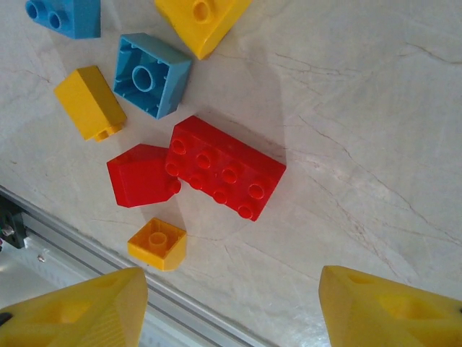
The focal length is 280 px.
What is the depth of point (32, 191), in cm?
29.0
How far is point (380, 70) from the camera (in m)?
0.12
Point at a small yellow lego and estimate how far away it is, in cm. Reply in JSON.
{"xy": [157, 243], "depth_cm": 21.2}
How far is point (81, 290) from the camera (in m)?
0.07
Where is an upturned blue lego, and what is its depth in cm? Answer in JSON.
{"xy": [152, 74], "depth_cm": 14.3}
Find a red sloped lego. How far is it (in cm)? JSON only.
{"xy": [141, 176], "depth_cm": 17.5}
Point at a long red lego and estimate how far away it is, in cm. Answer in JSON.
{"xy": [225, 166], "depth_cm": 14.9}
